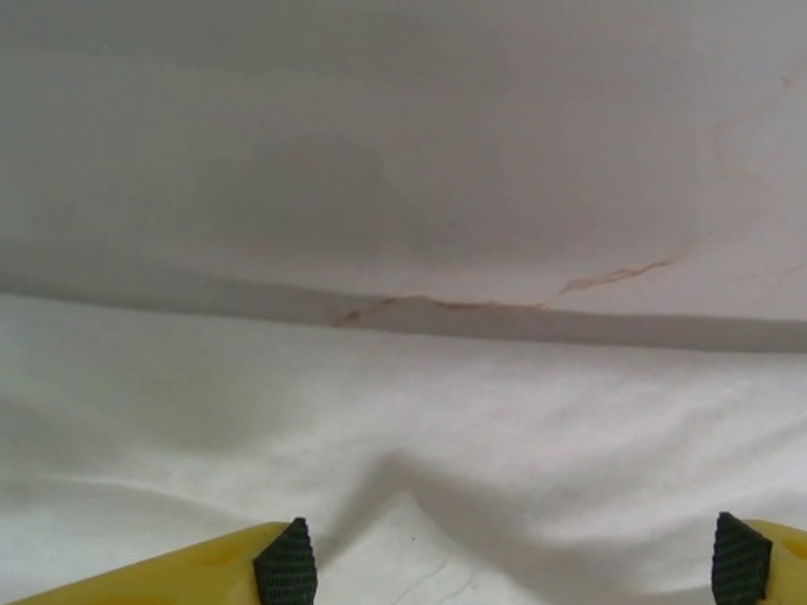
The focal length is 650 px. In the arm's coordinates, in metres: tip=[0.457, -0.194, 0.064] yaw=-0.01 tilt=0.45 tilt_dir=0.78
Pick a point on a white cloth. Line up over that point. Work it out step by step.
White cloth: at (509, 502)
Going straight down, the gripper lands at: (447, 460)
Gap right in the picture ≈ 0.013 m
Gap up in the picture ≈ -0.011 m
Picture right, in the arm's axes = (cos(yaw), sin(yaw)) = (cos(-0.01), sin(-0.01)) = (1.000, -0.010)
Picture up, in the arm's axes = (-sin(yaw), cos(yaw)) = (0.010, 1.000)
Move = gap right · picture right + gap up · picture up = 0.013 · (1.000, -0.010) + (-0.011) · (0.010, 1.000) = (0.013, -0.011) m
New position = tip + move = (0.457, -0.194) + (0.013, -0.011) = (0.470, -0.205) m
Distance to move = √(0.013² + (-0.011)²) = 0.017 m
Lined up to begin with (within 0.02 m)? 0.017 < 0.02, so yes
